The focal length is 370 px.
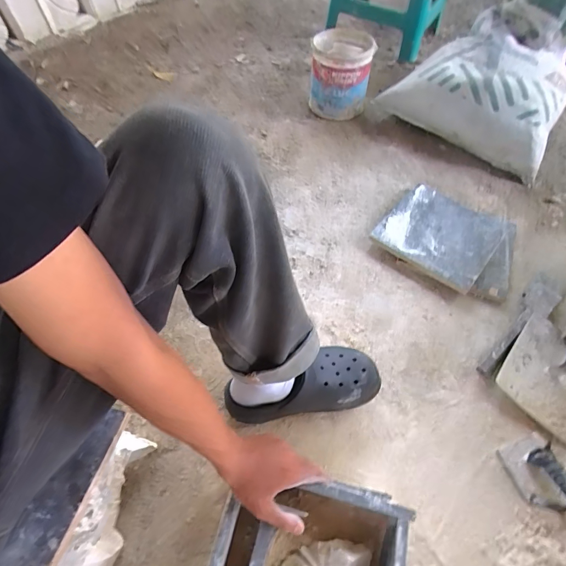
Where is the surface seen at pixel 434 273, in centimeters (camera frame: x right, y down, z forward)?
(34.2, -2.0, 83.1)

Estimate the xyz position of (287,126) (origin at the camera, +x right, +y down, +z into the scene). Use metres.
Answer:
(0.013, -0.482, 1.132)

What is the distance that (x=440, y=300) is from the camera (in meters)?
0.815

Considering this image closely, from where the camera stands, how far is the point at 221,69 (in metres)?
1.301

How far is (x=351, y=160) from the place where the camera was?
1072 mm

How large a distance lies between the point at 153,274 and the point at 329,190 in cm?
76.0

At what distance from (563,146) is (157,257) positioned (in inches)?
52.31

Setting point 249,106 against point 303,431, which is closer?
point 303,431

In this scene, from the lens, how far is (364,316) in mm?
789

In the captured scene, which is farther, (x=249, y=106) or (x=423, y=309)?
(x=249, y=106)

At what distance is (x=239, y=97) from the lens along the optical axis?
121.0 cm

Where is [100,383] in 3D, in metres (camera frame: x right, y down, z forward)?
(-0.154, 0.084, 0.309)

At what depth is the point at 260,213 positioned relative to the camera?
1.148 feet

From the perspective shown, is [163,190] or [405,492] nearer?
[163,190]

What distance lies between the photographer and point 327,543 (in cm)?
50.2

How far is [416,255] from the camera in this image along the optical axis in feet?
2.795

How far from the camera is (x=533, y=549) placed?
1.874ft

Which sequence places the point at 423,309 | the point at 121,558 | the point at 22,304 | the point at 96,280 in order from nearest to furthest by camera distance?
the point at 22,304
the point at 96,280
the point at 121,558
the point at 423,309

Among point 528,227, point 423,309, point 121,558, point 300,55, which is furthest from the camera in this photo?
point 300,55

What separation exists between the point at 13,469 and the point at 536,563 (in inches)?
28.26

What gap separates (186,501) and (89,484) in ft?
0.626

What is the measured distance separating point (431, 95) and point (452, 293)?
0.601 metres

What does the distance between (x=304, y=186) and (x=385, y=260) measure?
0.309 meters
